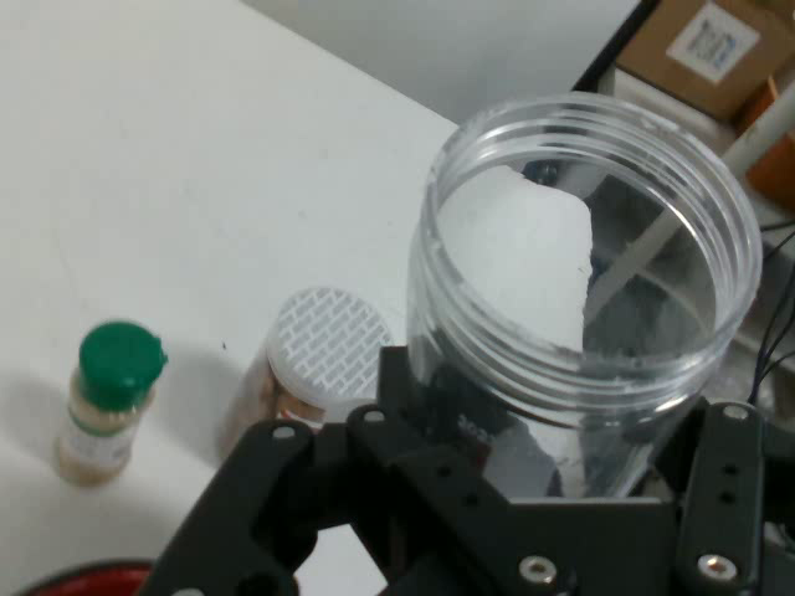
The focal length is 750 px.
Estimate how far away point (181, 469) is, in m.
0.426
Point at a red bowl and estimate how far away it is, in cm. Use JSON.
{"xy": [114, 577], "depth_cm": 32.2}
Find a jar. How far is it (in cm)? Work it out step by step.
Position in the image: (122, 359)
Opposite edges: (70, 391), (140, 415)
Size in the image = √((140 − 70)² + (415 − 391)²) = 74 px
Physical size ≈ 3.3 cm
Distance from the camera = focal length × physical size / size in the image = 750 × 3.3 / 74 = 33.4 cm
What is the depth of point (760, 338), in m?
1.336
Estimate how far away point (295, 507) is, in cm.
13.4
